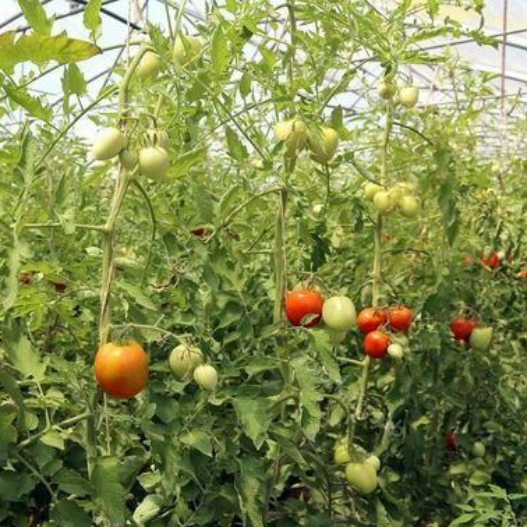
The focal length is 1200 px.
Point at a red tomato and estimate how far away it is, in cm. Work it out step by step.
Location: (121, 370)
Edges: (116, 343), (127, 398)
Size in the image = sqrt((127 - 116)^2 + (398 - 343)^2) = 56 px
Real size: about 6.9 cm
Distance from the camera = focal length * real size / size in the image = 1200 * 6.9 / 56 = 147.9 cm
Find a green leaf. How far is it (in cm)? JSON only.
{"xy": [31, 50], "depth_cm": 119.2}
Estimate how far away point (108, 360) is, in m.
1.49
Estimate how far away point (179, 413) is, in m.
1.83
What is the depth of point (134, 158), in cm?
154.6
